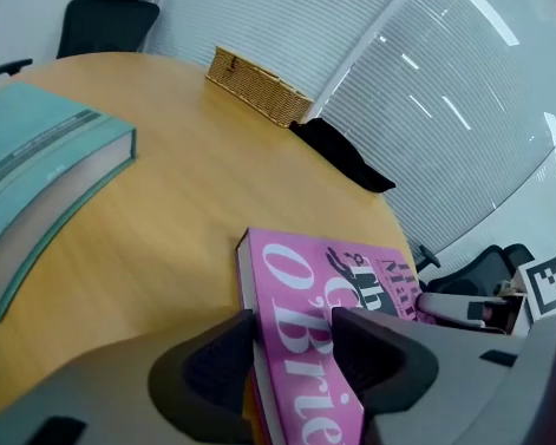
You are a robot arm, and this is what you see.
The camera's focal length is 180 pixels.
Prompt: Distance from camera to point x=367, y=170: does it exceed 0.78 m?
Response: No.

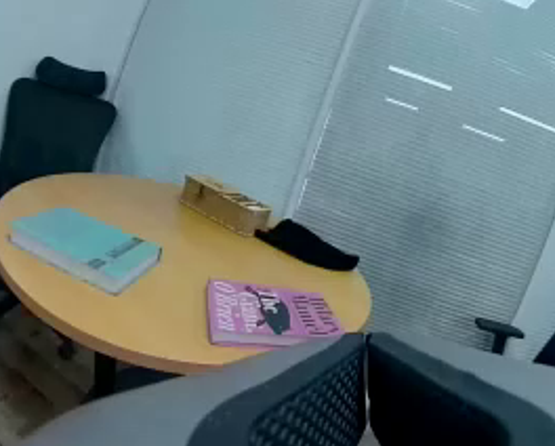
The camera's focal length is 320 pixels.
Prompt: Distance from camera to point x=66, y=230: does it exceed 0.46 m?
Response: Yes.

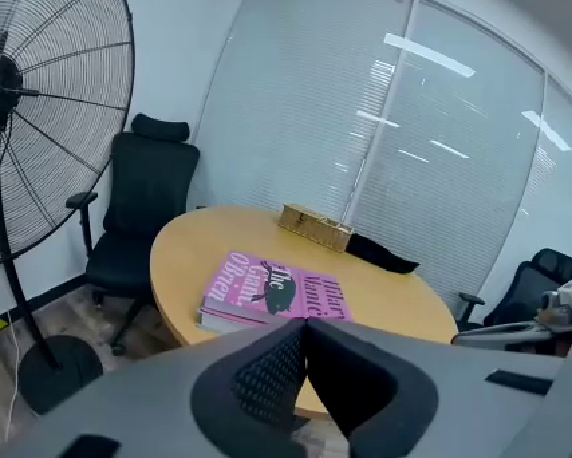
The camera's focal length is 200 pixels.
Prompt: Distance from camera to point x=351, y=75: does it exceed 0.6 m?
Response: Yes.

